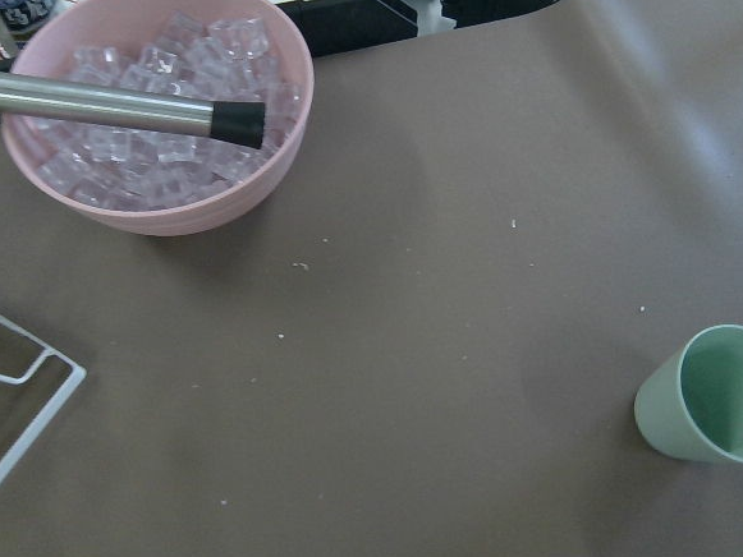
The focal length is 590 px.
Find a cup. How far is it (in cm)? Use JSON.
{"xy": [683, 418], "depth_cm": 31.8}
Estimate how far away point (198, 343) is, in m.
0.383
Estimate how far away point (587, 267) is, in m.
0.427
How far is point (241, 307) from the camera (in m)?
0.395
